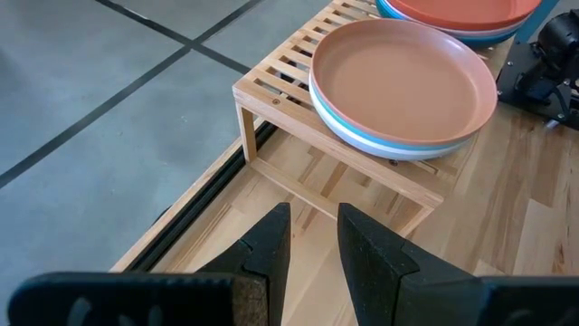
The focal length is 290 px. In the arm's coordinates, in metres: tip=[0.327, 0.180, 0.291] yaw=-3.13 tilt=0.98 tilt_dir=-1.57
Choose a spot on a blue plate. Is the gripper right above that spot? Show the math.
Blue plate: pixel (363, 136)
Where the gripper would land: below the image
Offset right in the image ≈ 0.054 m
Offset up in the image ≈ 0.126 m
Image right, in the arm's axes = (cos(yaw), sin(yaw)) = (cos(-3.13), sin(-3.13)) = (-1.000, -0.012)
Image up, in the arm's axes = (-sin(yaw), cos(yaw)) = (0.012, -1.000)
Move = offset right × image right + offset up × image up = 0.054 × (-1.000, -0.012) + 0.126 × (0.012, -1.000) = (-0.052, -0.127) m
Target = tip + move = (0.327, 0.180) + (-0.052, -0.127) = (0.275, 0.053) m
Distance to move = √((-0.052)² + (-0.127)²) = 0.137 m
Lined up (within 0.02 m)? 0.137 ≥ 0.02, so no
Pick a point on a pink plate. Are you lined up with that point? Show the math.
Pink plate: pixel (403, 86)
Where the gripper would land: below the image
Offset right in the image ≈ 0.112 m
Offset up in the image ≈ 0.207 m
Image right, in the arm's axes = (cos(yaw), sin(yaw)) = (cos(-3.13), sin(-3.13)) = (-1.000, -0.012)
Image up, in the arm's axes = (-sin(yaw), cos(yaw)) = (0.012, -1.000)
Move = offset right × image right + offset up × image up = 0.112 × (-1.000, -0.012) + 0.207 × (0.012, -1.000) = (-0.110, -0.208) m
Target = tip + move = (0.327, 0.180) + (-0.110, -0.208) = (0.217, -0.028) m
Distance to move = √((-0.110)² + (-0.208)²) = 0.235 m
Lined up (within 0.02 m)? 0.235 ≥ 0.02, so no
